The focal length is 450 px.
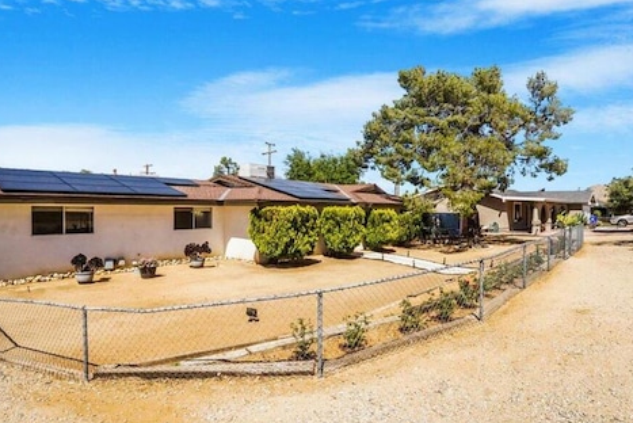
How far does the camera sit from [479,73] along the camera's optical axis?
94.5ft

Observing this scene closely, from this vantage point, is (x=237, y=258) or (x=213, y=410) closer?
(x=213, y=410)

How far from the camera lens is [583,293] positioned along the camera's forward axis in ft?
39.7

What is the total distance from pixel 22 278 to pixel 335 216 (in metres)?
12.3

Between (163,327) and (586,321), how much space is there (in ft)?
29.5

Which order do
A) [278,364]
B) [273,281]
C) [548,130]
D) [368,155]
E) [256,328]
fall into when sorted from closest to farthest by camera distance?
[278,364], [256,328], [273,281], [548,130], [368,155]

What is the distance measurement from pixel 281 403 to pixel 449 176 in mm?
21399

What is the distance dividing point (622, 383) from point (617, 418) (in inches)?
50.2

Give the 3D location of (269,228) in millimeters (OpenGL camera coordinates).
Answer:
(-1894, -679, -17615)

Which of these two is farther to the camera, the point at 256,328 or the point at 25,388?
the point at 256,328

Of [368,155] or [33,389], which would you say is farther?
[368,155]

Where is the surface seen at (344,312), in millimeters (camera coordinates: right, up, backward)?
(684, -2456, -10794)

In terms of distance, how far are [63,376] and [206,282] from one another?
7.89 m

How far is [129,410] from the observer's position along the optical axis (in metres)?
5.75

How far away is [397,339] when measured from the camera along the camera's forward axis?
26.7 ft

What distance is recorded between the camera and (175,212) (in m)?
19.2

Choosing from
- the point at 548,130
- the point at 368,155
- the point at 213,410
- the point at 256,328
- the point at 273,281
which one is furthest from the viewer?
the point at 368,155

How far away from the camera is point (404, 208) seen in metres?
27.2

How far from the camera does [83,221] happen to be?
54.2 ft

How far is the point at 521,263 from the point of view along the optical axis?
13.6 meters

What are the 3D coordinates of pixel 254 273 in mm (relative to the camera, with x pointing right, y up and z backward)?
(-2346, -2316, -16603)

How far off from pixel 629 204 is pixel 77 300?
41319 millimetres

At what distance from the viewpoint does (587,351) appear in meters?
7.86
